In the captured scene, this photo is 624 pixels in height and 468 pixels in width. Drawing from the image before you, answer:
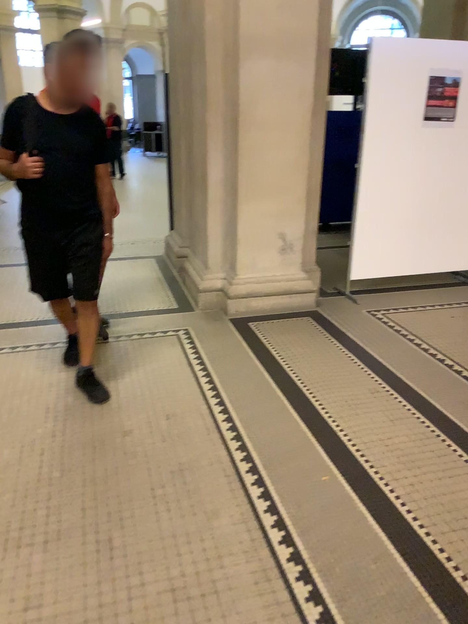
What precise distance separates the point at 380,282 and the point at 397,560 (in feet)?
10.3

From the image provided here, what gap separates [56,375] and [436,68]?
11.4 ft

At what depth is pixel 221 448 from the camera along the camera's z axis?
2334 mm

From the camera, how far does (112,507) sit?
1.97m

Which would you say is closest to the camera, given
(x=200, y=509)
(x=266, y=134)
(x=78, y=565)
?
(x=78, y=565)

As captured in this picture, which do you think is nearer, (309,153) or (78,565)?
(78,565)

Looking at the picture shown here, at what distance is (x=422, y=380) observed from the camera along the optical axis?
2.94 m

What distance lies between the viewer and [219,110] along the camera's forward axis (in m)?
3.60

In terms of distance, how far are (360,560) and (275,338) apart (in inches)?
72.2

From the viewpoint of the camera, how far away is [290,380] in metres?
2.92

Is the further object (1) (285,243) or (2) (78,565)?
(1) (285,243)

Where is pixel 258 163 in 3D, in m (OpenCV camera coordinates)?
(0.18, -1.00, 3.64)

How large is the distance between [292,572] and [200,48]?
11.4 feet

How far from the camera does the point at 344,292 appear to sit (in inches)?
172

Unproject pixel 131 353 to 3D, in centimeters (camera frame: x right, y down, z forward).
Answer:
(-63, 30, 324)

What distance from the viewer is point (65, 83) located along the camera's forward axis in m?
2.36

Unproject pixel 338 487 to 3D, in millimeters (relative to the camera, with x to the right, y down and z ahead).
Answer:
(426, 734, 2084)

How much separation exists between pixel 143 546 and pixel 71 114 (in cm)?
195

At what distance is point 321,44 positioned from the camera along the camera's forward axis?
3.50 m

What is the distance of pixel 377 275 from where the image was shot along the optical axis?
171 inches

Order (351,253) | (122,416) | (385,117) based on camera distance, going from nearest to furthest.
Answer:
1. (122,416)
2. (385,117)
3. (351,253)

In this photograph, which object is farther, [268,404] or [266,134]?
[266,134]

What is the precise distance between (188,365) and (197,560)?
146cm
